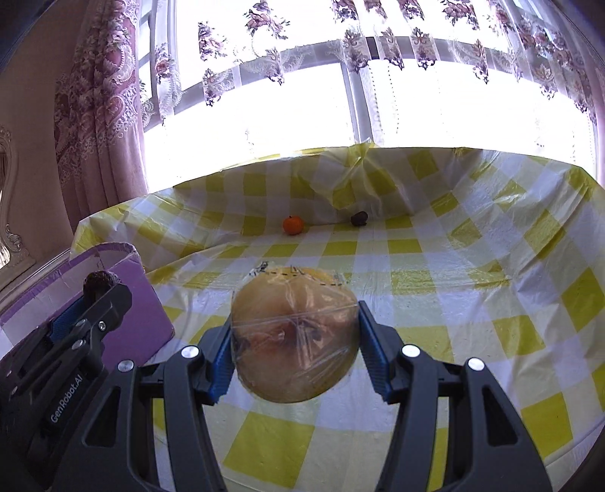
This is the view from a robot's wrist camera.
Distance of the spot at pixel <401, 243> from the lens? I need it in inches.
around 15.2 inches
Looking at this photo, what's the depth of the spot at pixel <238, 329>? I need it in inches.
around 3.6 inches
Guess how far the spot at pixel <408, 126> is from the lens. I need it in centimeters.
around 47.1 centimeters
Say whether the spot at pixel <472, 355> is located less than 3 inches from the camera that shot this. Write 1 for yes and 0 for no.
0
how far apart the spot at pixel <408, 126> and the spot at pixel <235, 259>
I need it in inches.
around 19.9 inches
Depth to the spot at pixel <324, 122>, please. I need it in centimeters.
around 59.2 centimeters
